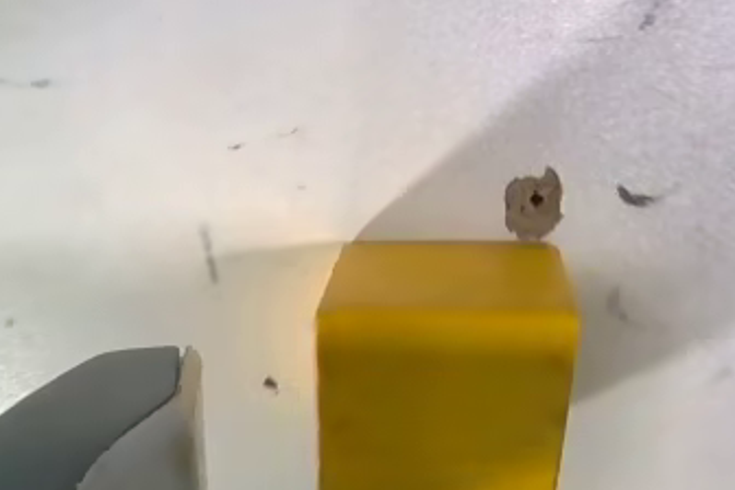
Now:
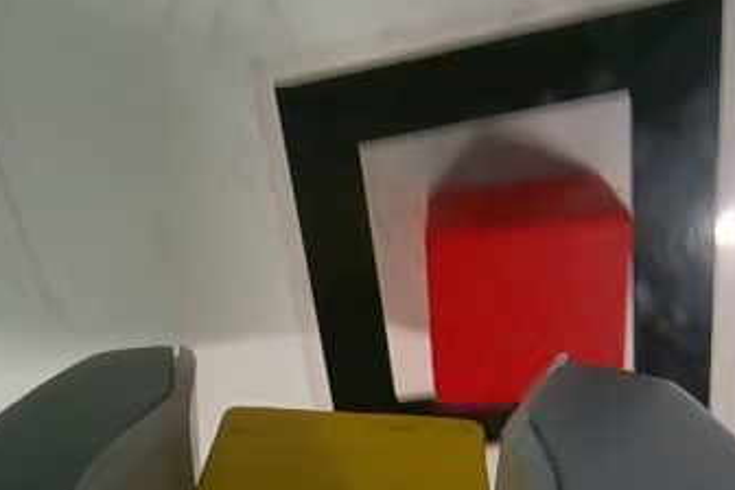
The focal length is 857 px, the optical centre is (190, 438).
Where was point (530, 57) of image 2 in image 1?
out of view
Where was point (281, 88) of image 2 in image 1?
out of view
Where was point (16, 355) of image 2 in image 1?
out of view
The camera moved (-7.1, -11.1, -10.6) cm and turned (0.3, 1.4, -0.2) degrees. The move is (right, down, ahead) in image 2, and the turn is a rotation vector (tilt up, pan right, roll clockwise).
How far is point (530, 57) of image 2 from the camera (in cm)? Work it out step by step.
Same point in image 1: out of view, so can't triangulate
Depth ≈ 19.4 cm
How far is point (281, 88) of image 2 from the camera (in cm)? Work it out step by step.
Same point in image 1: out of view, so can't triangulate
Depth ≈ 21.0 cm
